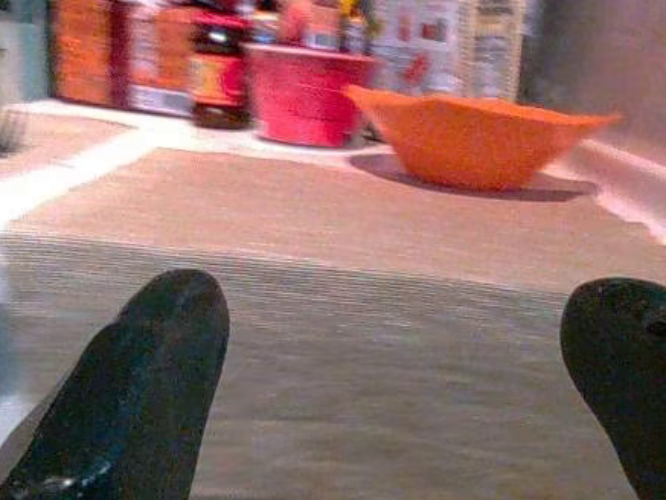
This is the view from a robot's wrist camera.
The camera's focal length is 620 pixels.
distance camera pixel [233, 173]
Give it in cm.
41.3 centimeters
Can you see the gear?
no
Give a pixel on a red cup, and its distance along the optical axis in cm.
[305, 92], 53.7 centimeters
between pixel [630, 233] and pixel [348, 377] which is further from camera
pixel [630, 233]
